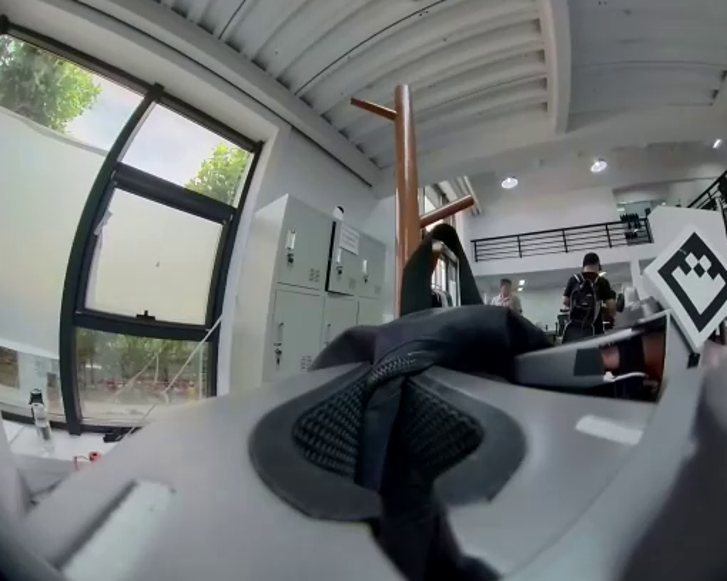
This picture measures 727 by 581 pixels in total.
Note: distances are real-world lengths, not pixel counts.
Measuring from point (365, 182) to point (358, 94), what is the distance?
3.343 feet

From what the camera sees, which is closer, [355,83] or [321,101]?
[355,83]

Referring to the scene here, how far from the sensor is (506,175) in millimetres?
5489

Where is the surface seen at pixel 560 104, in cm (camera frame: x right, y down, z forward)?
(141.4, -130.2, 81.7)

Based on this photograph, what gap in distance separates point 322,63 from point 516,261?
24.296 ft

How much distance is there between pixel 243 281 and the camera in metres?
1.142

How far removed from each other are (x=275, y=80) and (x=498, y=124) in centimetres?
194.9

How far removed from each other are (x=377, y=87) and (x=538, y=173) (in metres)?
7.408

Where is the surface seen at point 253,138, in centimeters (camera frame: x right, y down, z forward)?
(-95.8, -122.8, 143.9)

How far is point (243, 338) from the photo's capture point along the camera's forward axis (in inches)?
41.88

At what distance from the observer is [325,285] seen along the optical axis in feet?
3.893

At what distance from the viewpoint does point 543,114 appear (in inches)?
43.39

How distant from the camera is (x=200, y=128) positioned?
114.2 cm

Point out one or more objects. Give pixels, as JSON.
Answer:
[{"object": "rack pole", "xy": [404, 205]}]

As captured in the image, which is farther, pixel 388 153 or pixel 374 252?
pixel 388 153

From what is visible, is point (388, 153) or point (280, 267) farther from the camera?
point (388, 153)

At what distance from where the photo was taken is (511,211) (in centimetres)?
598.7

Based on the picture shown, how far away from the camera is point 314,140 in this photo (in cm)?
161.1
